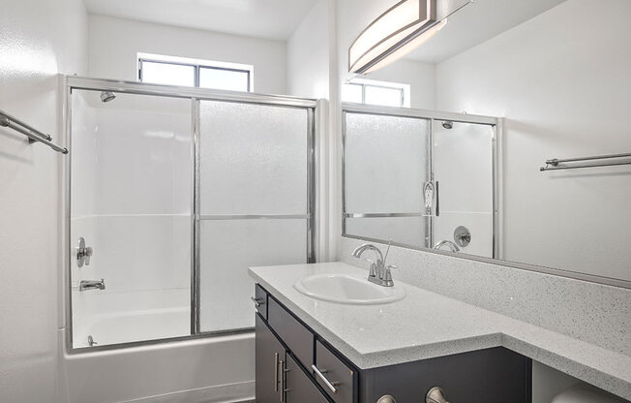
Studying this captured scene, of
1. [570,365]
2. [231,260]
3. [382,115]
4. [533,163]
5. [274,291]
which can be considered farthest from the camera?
[231,260]

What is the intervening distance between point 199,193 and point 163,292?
1.23m

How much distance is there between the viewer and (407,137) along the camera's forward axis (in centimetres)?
182

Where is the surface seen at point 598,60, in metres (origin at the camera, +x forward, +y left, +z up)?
(0.98, -0.74, 0.37)

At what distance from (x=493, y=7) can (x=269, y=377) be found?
175 centimetres

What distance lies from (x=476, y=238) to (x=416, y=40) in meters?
0.91

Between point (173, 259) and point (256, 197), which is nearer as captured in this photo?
point (256, 197)

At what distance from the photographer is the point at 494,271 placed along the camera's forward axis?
4.15 ft

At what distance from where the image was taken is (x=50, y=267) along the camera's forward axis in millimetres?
1902

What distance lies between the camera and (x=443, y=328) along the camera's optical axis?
109 cm

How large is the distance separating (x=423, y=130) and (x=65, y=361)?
222 cm

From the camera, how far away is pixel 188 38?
3.21 m

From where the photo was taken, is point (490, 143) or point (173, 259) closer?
point (490, 143)

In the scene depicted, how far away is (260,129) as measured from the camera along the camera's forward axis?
2.46m

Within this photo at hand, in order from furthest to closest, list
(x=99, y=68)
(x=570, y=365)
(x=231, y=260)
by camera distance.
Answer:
1. (x=99, y=68)
2. (x=231, y=260)
3. (x=570, y=365)

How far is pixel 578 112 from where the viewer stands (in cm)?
103

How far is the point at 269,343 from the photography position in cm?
172

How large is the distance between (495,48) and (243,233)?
1721mm

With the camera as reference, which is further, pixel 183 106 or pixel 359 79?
pixel 183 106

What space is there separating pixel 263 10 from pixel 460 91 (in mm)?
1992

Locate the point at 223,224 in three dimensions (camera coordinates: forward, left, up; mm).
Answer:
(2365, 583, -144)

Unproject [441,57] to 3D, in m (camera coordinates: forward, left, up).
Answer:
(1.55, -0.52, 0.60)

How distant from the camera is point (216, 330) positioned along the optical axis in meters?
2.35
